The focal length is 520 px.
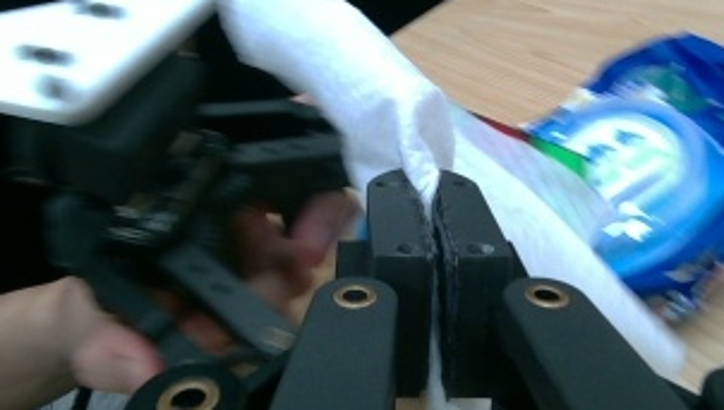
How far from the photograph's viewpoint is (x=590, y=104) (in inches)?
10.64

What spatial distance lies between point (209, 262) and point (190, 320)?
0.018 meters

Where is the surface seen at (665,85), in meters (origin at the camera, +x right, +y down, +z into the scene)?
(0.162, -0.064, 0.271)

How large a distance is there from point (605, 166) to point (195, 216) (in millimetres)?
182

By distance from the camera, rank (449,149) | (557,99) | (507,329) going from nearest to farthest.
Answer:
(507,329), (449,149), (557,99)

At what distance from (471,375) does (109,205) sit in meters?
0.119

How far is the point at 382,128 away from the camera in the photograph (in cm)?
12.5

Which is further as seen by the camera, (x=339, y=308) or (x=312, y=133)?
(x=312, y=133)

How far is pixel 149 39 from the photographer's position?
0.415ft

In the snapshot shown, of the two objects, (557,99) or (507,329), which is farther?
(557,99)

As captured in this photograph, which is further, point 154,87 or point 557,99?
point 557,99

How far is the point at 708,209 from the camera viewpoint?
21.3cm

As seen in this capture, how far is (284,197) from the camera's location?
18.8cm

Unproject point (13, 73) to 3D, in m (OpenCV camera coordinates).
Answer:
(-0.078, -0.030, 0.117)

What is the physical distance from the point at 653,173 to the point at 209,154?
18.8 centimetres

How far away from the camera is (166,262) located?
0.487 feet

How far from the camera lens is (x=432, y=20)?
500 millimetres

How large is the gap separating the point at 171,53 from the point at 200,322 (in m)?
0.075

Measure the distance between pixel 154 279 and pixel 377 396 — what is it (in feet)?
0.388

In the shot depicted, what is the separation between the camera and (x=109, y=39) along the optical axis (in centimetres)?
12.3

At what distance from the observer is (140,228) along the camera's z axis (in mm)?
150

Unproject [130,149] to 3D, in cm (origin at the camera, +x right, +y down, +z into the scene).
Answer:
(-5.6, -1.4, 12.8)

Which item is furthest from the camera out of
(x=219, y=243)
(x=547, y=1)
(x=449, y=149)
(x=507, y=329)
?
(x=547, y=1)
